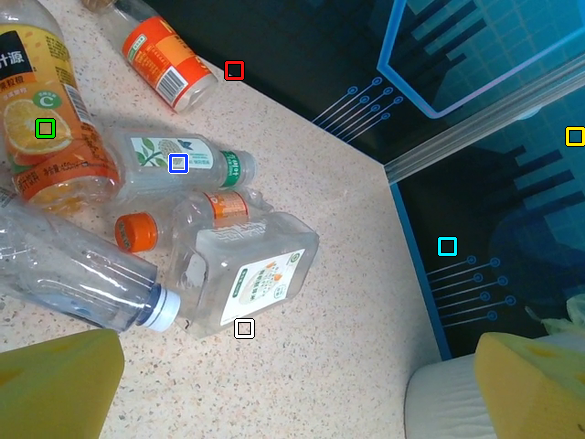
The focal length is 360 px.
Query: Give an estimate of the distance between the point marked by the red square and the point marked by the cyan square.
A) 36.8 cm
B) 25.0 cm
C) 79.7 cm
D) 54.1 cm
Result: D)
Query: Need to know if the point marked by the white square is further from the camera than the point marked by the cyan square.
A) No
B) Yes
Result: A)
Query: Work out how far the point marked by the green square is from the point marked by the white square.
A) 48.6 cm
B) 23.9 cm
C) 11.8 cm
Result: B)
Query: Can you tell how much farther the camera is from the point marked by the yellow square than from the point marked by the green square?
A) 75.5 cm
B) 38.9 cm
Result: B)
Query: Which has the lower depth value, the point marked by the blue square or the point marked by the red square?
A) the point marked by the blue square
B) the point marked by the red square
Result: A)
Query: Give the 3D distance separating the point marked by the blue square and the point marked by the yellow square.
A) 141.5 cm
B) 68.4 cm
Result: B)
